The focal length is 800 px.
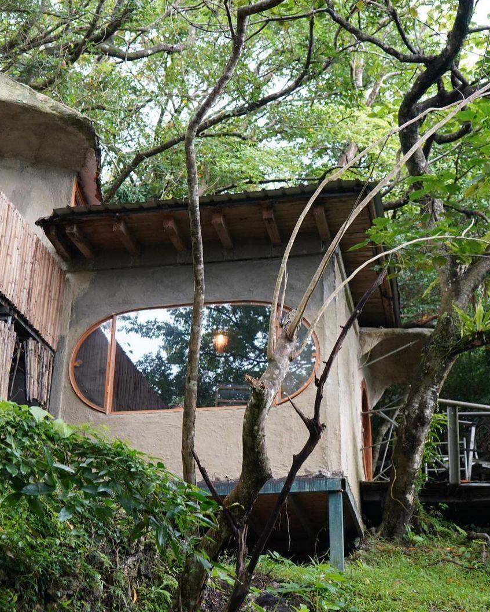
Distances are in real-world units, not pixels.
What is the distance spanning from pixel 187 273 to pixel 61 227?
163 cm

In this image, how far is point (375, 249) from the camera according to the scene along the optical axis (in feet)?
33.2

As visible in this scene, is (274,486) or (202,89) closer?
(274,486)

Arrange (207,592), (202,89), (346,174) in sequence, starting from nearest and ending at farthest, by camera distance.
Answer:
1. (207,592)
2. (346,174)
3. (202,89)

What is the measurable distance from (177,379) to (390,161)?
787cm

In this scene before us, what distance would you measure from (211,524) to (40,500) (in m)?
1.01

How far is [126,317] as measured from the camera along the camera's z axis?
9785mm

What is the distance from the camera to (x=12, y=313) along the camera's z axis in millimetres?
8545

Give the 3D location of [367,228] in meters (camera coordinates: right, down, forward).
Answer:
(1.47, -0.93, 9.63)

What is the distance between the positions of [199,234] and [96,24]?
10256 millimetres

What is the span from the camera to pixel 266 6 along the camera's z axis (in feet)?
18.9

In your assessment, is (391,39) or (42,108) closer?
(42,108)

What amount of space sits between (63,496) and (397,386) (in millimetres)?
14196

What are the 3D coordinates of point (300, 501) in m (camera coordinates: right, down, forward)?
(0.62, 2.18, 8.85)

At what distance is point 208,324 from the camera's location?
30.9 feet

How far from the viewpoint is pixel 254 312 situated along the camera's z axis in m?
9.46

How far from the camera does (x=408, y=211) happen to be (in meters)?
14.4

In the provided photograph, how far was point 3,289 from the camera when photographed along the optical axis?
8.31 metres

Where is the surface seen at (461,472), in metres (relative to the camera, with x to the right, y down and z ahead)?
(3.38, 2.60, 12.41)

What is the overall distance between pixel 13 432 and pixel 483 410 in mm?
8236

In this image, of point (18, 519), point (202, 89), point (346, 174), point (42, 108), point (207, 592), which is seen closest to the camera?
point (18, 519)

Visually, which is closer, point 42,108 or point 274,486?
point 274,486

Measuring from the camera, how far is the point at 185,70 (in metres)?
15.9
